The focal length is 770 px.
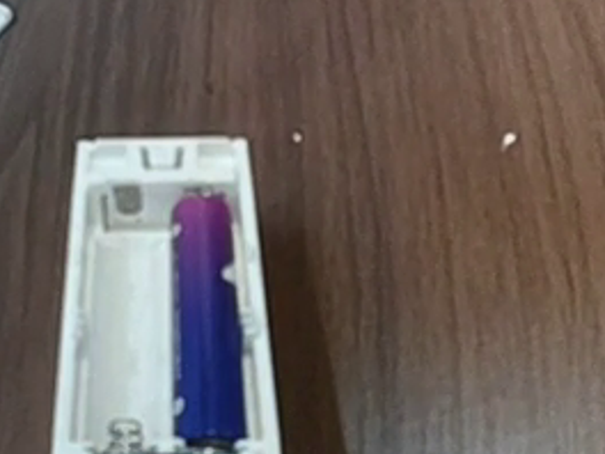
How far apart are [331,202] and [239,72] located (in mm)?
45

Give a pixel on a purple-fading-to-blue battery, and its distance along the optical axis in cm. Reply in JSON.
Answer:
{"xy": [205, 312], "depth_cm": 10.6}

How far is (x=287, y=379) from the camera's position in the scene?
12.7 cm

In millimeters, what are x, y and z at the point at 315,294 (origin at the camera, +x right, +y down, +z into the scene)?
(2, 12, 133)

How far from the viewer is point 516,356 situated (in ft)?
0.371

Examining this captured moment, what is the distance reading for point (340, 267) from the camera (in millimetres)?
134

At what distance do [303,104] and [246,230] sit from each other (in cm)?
4.8

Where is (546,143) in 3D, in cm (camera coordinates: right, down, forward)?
(4.2, -1.5, 12.9)

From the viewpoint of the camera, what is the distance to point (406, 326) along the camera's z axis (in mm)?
123

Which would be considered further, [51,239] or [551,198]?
[51,239]

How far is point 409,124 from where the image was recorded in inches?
5.64

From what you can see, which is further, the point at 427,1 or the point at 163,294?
the point at 427,1

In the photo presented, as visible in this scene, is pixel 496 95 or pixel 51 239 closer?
pixel 496 95

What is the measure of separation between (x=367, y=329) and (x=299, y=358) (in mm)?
13

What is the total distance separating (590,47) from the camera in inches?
5.30

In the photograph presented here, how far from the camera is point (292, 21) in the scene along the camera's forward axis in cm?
17.1

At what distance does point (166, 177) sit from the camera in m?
0.122
